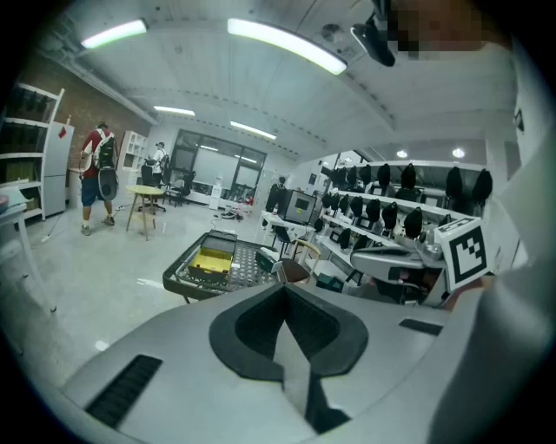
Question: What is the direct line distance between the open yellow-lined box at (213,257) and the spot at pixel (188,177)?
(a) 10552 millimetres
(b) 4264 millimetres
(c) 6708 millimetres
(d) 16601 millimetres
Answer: (b)

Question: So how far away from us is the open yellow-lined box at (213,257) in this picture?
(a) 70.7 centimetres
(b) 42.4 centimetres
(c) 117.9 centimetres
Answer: (a)

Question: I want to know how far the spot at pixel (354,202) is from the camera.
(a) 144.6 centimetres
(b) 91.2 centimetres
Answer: (a)

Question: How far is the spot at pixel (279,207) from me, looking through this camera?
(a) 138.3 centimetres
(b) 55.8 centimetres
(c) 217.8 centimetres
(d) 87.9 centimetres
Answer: (c)

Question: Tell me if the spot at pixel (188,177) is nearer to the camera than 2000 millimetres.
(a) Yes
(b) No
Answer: (b)

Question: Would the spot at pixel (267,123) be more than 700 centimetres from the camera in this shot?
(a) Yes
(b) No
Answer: (b)

